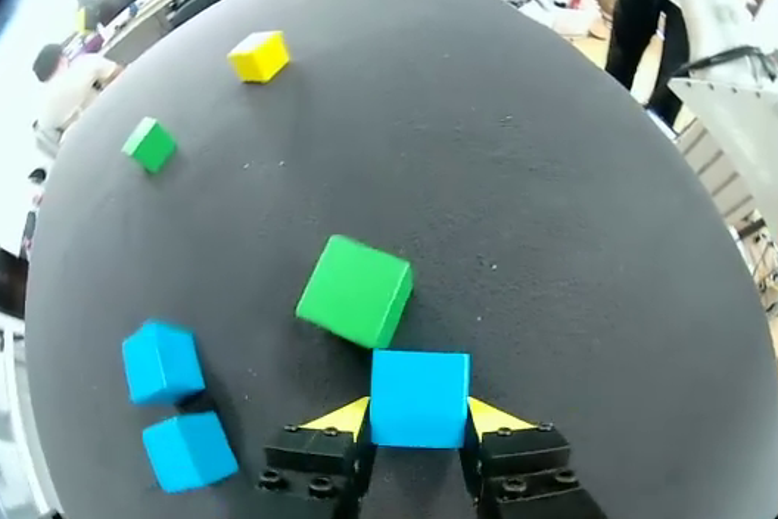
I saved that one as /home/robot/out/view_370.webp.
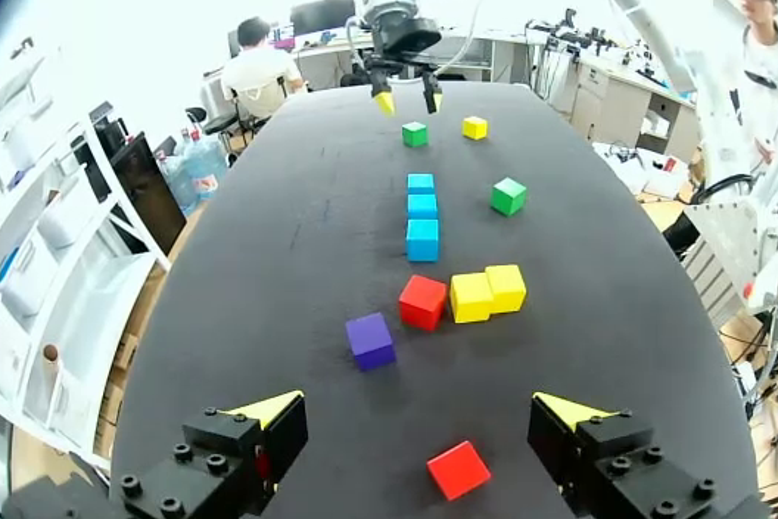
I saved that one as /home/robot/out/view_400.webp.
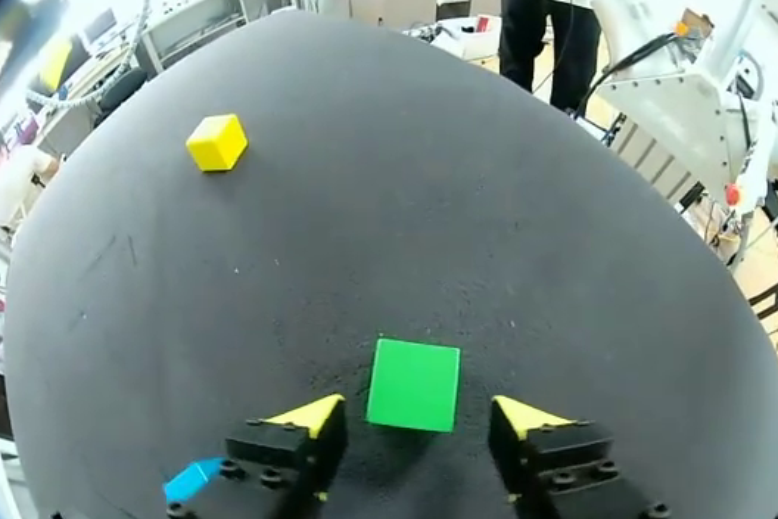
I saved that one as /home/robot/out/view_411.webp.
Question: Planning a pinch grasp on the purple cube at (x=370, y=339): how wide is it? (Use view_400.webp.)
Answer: 3.0 cm, roughly.

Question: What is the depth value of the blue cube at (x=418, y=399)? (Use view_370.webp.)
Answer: Its depth is about 8.9 cm.

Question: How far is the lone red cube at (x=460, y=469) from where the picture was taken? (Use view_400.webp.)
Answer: Roughly 16.6 cm from the viewpoint.

